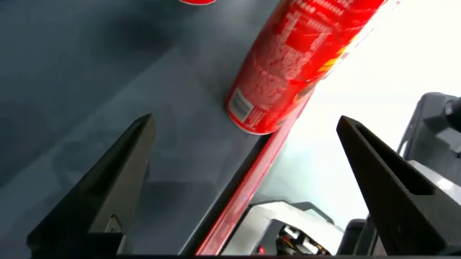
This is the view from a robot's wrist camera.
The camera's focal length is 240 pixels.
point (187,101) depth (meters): 0.236
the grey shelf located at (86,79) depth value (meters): 0.222
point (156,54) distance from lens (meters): 0.251
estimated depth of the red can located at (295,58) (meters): 0.142
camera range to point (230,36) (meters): 0.285
